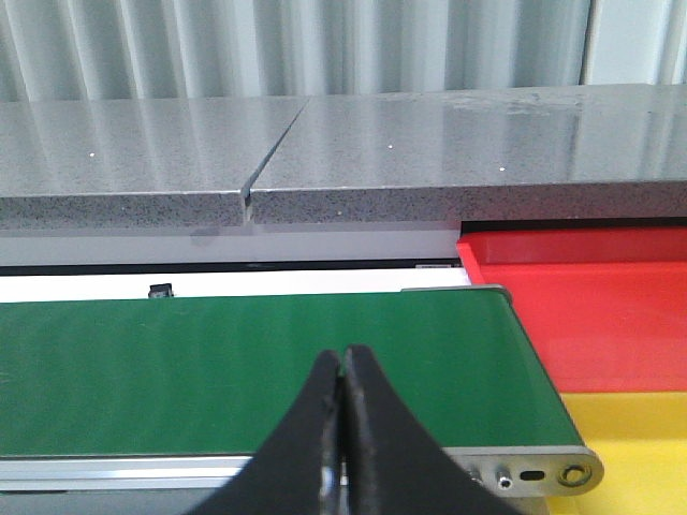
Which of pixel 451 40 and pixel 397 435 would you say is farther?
pixel 451 40

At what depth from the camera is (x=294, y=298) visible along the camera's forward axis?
1.256 ft

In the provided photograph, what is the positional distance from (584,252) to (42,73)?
1.02m

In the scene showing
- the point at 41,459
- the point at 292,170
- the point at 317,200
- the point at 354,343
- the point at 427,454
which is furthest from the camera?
the point at 292,170

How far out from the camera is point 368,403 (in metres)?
0.09

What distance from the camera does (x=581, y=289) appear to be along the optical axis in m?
0.51

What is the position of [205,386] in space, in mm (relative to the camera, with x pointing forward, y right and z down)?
(300, -76, 80)

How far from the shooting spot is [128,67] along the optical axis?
1032 mm

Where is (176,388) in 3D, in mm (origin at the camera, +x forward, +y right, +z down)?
(299, -92, 81)

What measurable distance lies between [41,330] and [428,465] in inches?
14.07

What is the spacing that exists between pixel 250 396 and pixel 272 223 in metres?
0.27

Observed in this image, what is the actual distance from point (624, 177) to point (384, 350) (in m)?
0.34

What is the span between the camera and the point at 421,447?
0.246 feet

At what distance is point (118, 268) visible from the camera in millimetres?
590

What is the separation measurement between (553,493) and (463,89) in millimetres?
909

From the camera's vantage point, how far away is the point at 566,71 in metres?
1.01

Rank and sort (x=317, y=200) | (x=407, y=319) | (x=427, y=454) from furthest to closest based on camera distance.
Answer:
(x=317, y=200) → (x=407, y=319) → (x=427, y=454)

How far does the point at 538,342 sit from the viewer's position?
1.423ft

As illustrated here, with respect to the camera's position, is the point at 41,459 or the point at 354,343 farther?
the point at 354,343

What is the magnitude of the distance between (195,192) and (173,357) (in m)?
0.24

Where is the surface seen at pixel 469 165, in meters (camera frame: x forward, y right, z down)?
(0.577, 0.141, -0.087)

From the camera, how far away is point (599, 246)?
548mm
